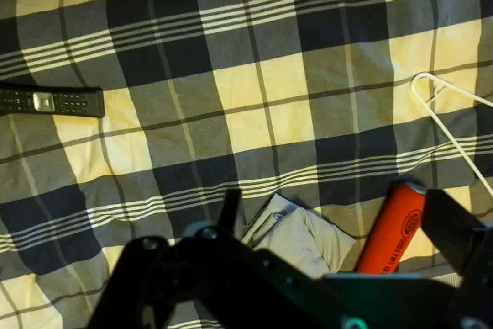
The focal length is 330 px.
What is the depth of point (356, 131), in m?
0.63
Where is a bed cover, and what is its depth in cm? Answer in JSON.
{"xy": [262, 104], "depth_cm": 61.3}
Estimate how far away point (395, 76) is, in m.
0.60
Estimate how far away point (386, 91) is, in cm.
60.6
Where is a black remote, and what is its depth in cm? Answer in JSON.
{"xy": [18, 98], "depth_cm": 59.8}
